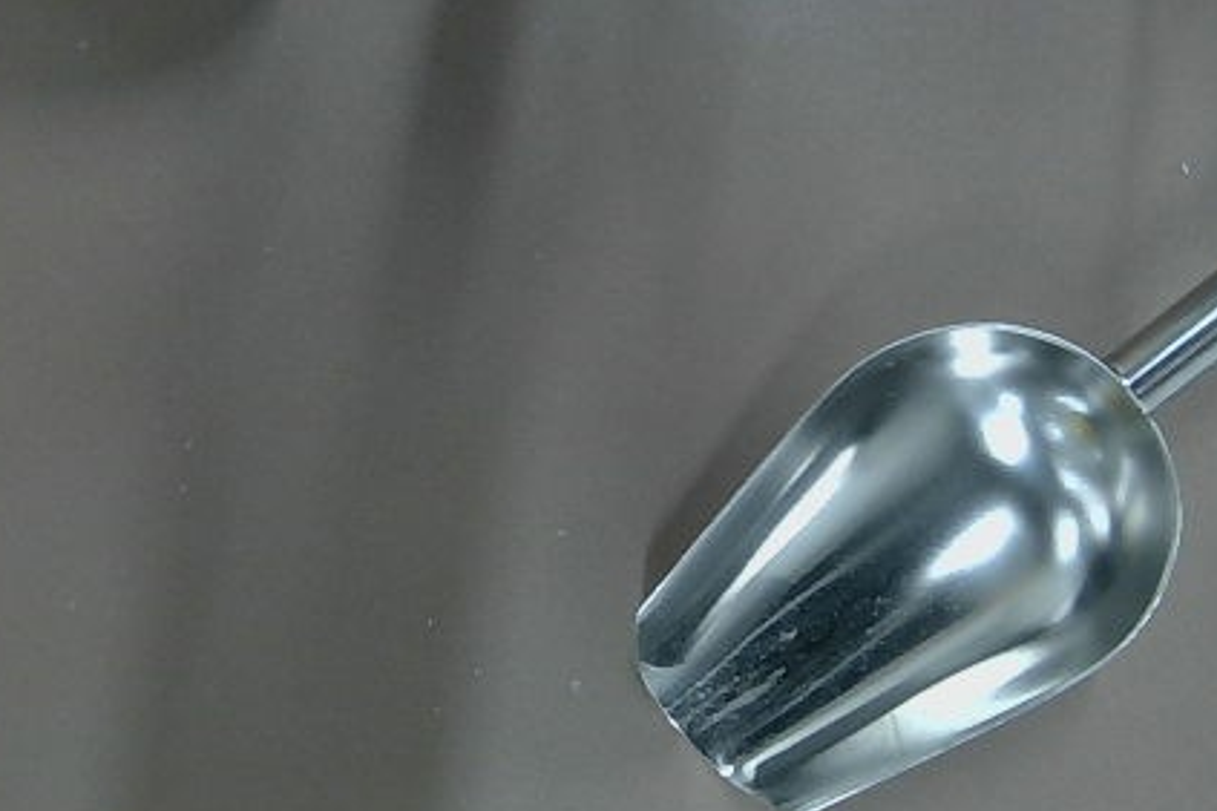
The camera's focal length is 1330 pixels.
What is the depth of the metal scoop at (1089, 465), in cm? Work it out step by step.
Actual size ≈ 7.8 cm
Endpoints: (951, 328), (1175, 551)
Size in the image = √((1175 − 951)² + (551 − 328)²) = 316 px
Depth = focal length × actual size / size in the image = 1330 × 7.8 / 316 = 32.8 cm
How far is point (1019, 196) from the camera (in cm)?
37.3
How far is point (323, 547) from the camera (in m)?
0.368
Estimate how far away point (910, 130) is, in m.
0.373
